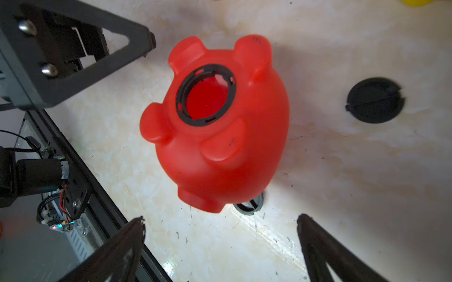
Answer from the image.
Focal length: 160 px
> How far away along the pointing direction is the red piggy bank from the gripper fingertips? I need it in m. Just the number.
0.019
